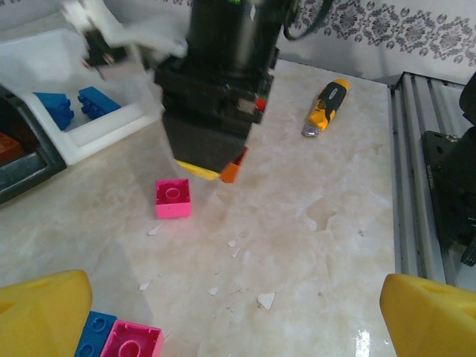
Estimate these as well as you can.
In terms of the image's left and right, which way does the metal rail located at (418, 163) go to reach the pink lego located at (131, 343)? left
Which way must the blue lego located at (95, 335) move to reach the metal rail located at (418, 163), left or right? right
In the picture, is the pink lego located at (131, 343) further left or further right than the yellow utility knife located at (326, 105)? left
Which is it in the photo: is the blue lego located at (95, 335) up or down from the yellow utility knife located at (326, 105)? down
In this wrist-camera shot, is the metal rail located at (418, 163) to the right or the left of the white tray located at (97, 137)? right
